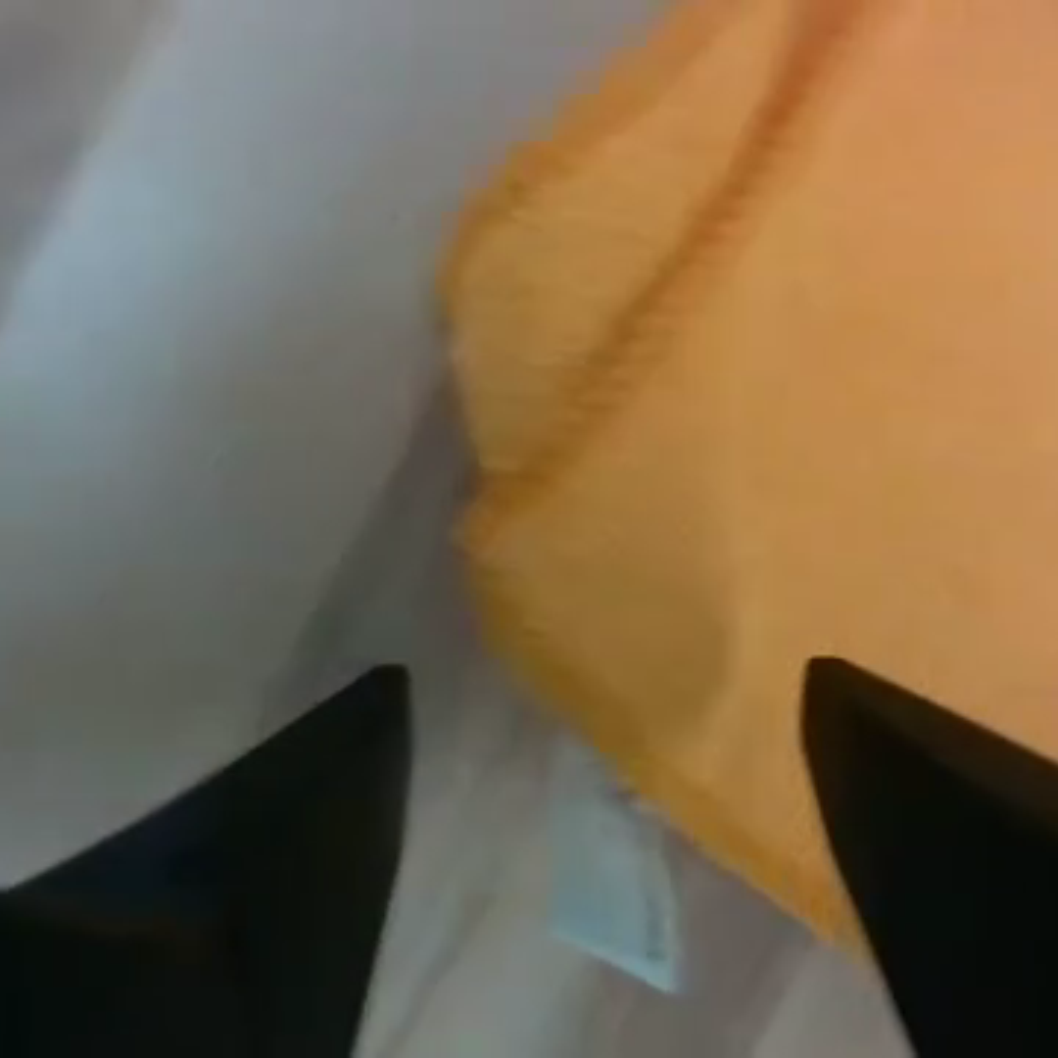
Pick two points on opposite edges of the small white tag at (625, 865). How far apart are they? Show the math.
Actual span ≈ 1.6 cm
Endpoints: (553, 865), (668, 865)
Apparent span = 668 - 553 = 115 px
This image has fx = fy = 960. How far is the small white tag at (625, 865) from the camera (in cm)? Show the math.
Depth = focal length × actual span / apparent span = 960 × 1.6 / 115 = 13.4 cm
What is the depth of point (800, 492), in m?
0.122
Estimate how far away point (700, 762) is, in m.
0.124
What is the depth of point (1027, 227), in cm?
12.8
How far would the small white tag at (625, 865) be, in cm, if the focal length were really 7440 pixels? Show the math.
Depth = focal length × actual span / apparent span = 7440 × 1.6 / 115 = 103.5 cm
